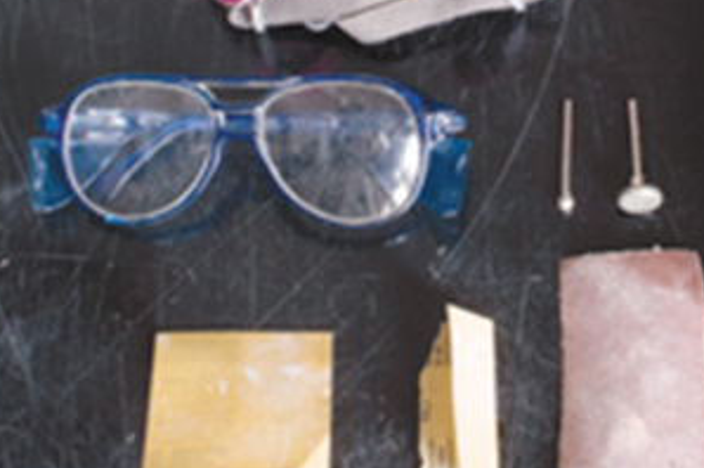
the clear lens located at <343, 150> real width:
6.2 centimetres.
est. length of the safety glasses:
15.6 centimetres.
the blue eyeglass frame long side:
15.5 centimetres.
